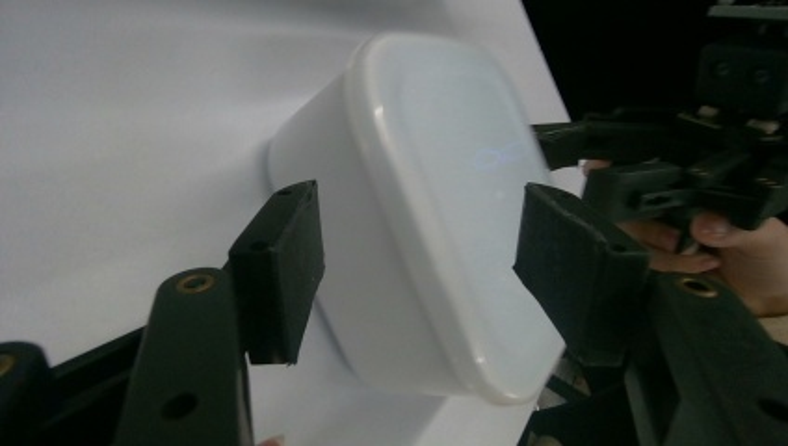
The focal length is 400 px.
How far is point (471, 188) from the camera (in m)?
0.14
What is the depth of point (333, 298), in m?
0.15
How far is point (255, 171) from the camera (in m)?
0.15
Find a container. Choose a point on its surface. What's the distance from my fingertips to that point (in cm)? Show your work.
Where the fingertips would meet: pixel (411, 205), depth ~ 10.8 cm
Container: pixel (428, 212), depth ~ 11.3 cm
Forward = object depth - fingertip depth = 11.3 - 10.8 = 0.5 cm
Right of the fingertips ~ 0.5 cm
Down from the fingertips ~ 0.2 cm
Straight-line distance = sqrt(forward**2 + right**2 + down**2) = sqrt(0.5**2 + 0.5**2 + 0.2**2) = 0.7 cm
